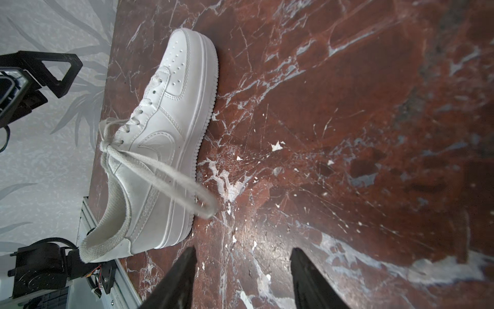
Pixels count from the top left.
Q: Tell me the coordinates of the white sneaker in the camera's frame of reference, where the axes are x forward, y right, z up, in m.
A: (0.195, -0.101, 0.002)
Q: What are the components, in m, of the vector that starts at the fingertips and ends at the sole? Use camera axes x forward, y right, z up.
A: (0.140, -0.080, -0.041)
